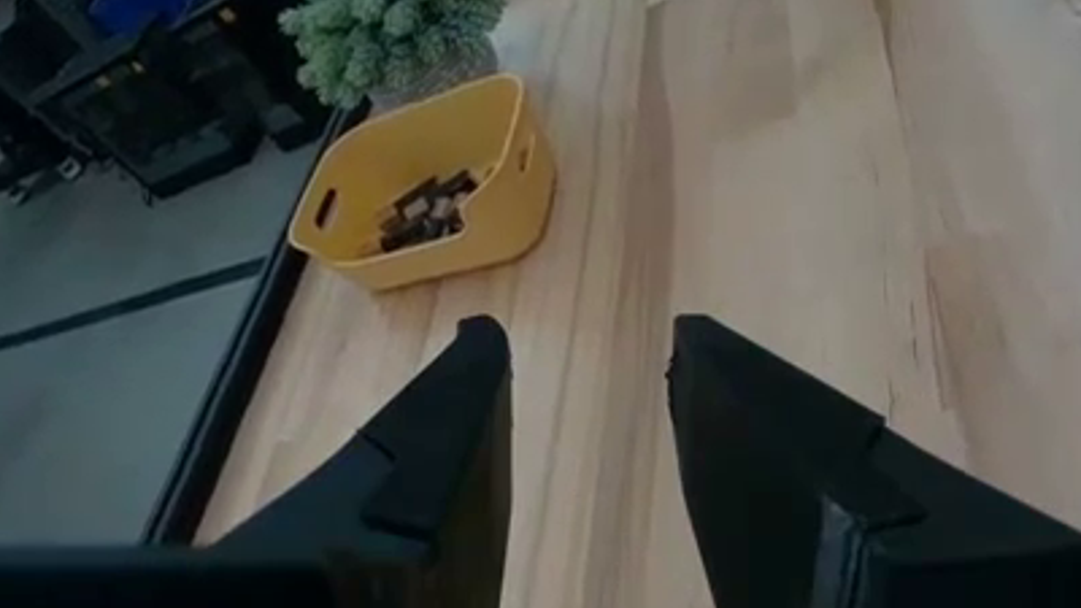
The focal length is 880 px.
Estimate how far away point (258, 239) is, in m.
2.54
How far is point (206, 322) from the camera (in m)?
2.37
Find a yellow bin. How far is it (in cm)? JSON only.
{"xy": [468, 131], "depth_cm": 53.4}
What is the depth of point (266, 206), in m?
2.64
